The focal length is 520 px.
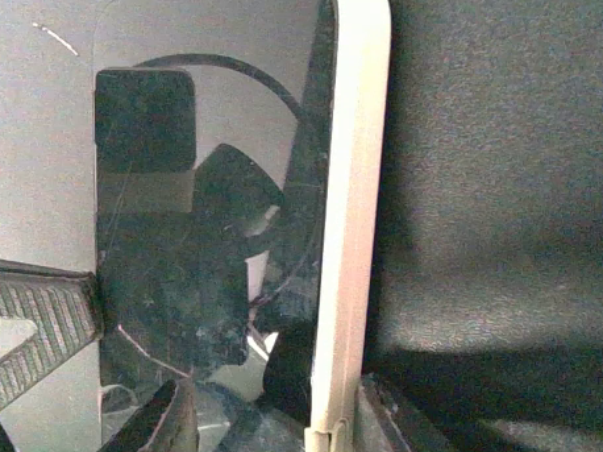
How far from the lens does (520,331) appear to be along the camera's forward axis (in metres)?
0.080

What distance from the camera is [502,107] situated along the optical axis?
0.078m

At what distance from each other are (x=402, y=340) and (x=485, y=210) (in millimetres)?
28

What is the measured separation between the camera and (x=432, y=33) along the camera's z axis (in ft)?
0.275

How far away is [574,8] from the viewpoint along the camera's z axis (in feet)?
0.231

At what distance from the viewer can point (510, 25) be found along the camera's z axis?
7.6 centimetres

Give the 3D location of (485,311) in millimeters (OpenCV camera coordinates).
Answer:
(29, 13, 83)

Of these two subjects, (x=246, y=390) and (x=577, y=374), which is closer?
(x=577, y=374)

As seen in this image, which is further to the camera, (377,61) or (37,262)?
(37,262)

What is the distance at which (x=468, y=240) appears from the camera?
84 millimetres

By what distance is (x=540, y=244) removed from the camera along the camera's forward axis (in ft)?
0.251

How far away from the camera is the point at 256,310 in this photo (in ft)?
0.324

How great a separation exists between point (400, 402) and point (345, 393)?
0.015 meters

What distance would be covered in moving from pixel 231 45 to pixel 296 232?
3.7 cm

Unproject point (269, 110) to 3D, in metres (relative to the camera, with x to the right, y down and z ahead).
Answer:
(-0.006, -0.020, 0.091)

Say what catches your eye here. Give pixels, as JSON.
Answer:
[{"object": "glass", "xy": [199, 171]}]

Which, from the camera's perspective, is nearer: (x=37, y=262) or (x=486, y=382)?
(x=486, y=382)
